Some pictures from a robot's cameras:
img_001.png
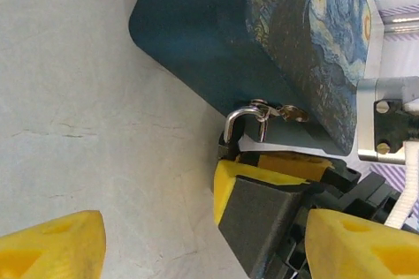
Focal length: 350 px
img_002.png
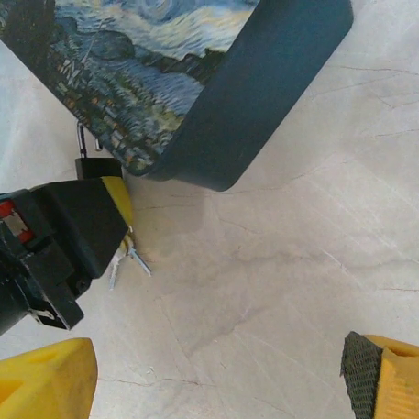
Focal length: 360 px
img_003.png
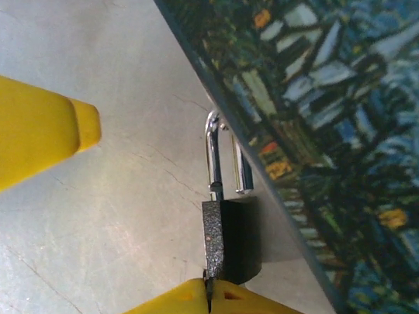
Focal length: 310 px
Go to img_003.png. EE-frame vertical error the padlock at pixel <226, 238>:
up: 13 mm
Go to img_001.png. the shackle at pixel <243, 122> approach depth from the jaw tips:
135 mm
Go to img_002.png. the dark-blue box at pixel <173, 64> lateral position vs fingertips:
left: 19 mm
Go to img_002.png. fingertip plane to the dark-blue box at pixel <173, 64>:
92 mm
